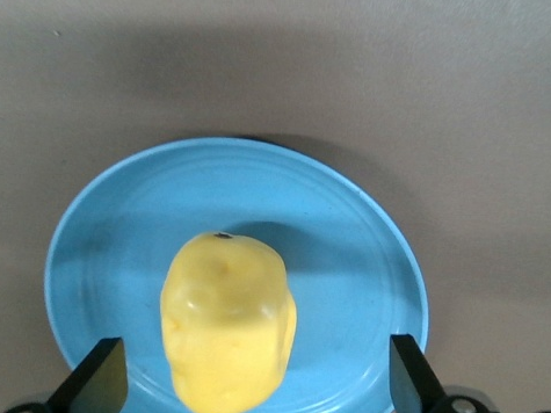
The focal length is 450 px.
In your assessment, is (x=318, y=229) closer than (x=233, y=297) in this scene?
No

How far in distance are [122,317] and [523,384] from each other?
23.4 centimetres

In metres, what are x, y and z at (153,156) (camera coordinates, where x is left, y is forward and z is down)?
(0.060, 0.223, -0.025)

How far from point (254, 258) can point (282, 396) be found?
104 mm

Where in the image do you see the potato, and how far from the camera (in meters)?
[227,323], 0.201 meters

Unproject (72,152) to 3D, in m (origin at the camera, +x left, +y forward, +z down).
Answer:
(0.107, 0.238, -0.029)

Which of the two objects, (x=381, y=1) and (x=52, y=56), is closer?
(x=381, y=1)

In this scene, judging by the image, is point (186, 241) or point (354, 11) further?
point (186, 241)

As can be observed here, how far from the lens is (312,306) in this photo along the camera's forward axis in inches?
9.73

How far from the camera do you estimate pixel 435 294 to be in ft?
0.797

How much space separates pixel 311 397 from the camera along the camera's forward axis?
0.267 meters

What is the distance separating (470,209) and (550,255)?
0.049 m

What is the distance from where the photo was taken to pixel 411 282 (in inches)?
8.73

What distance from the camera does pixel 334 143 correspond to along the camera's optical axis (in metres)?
0.219

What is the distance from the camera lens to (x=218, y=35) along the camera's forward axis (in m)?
0.207

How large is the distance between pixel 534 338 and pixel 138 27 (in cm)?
26.3

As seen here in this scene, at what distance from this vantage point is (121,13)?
0.208 meters

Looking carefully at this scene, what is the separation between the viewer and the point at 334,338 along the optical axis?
25.2cm
